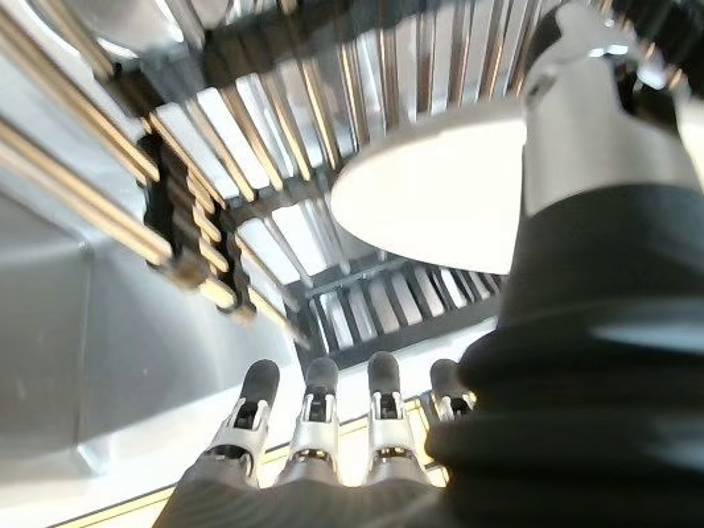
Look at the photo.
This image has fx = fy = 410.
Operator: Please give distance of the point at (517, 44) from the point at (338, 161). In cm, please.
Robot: approx 9 cm
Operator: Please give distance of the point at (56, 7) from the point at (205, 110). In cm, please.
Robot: approx 5 cm
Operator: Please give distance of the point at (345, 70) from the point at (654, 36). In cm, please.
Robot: approx 12 cm
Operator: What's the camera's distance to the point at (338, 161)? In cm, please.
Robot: The point at (338, 161) sits about 21 cm away.
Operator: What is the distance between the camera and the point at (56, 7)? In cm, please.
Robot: 11 cm from the camera.
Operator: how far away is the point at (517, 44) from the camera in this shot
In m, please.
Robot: 0.18 m, roughly.
